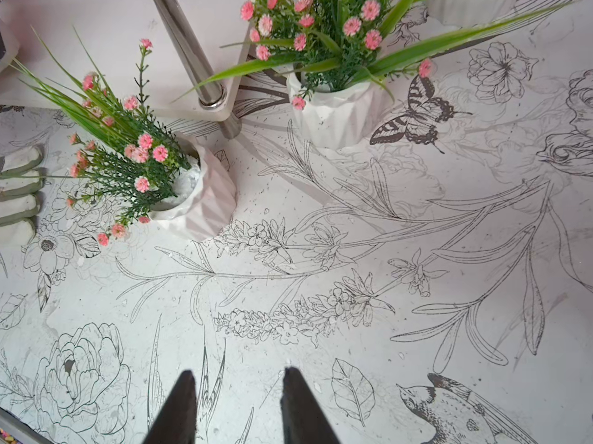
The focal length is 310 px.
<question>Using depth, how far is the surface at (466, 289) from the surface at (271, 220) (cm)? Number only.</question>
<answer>18.1</answer>
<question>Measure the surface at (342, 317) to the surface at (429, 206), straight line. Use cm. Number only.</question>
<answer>12.7</answer>
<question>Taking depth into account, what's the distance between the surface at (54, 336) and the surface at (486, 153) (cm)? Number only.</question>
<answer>50.3</answer>
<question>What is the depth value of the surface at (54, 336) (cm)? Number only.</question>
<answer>33.0</answer>
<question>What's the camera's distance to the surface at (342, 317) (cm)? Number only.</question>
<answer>29.9</answer>
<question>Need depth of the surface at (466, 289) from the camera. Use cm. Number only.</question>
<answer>29.4</answer>
